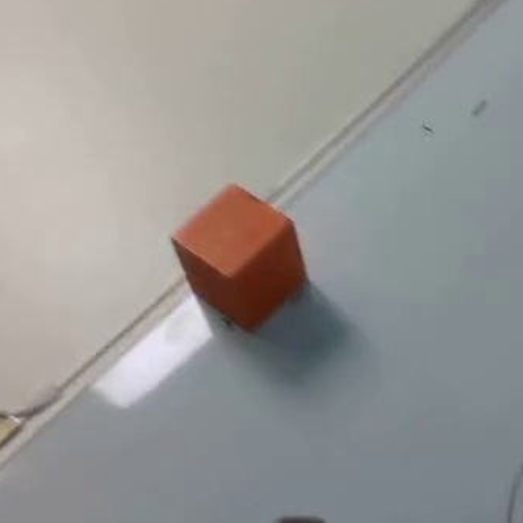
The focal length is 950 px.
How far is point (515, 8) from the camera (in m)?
0.684
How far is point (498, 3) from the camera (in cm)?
68.9
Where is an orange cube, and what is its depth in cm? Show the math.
Location: (239, 248)
Edge pixels: (198, 212), (284, 298)
Apparent size = √((284 - 198)² + (298 - 212)²) = 122 px
Physical size ≈ 6.9 cm
Distance = focal length · physical size / apparent size = 950 · 6.9 / 122 = 53.7 cm
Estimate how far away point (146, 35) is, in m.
0.706
